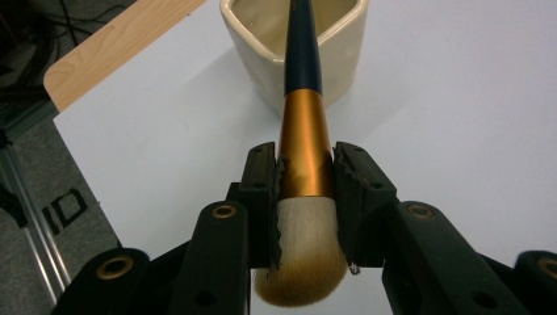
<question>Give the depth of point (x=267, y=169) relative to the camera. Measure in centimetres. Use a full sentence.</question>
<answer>The camera sees point (x=267, y=169) at a depth of 9 cm.</answer>
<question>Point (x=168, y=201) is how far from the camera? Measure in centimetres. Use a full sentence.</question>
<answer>Point (x=168, y=201) lies at roughly 28 cm from the camera.</answer>
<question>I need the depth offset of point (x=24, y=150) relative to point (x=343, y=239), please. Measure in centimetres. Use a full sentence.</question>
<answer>Measured from the camera, point (x=24, y=150) sits behind point (x=343, y=239) by 100 cm.</answer>
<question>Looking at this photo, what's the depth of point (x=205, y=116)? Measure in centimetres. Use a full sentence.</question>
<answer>The depth of point (x=205, y=116) is 30 cm.</answer>
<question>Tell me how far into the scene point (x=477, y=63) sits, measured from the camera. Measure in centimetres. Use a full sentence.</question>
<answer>The range from the camera to point (x=477, y=63) is 27 cm.</answer>
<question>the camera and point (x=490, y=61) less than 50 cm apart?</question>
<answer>Yes</answer>
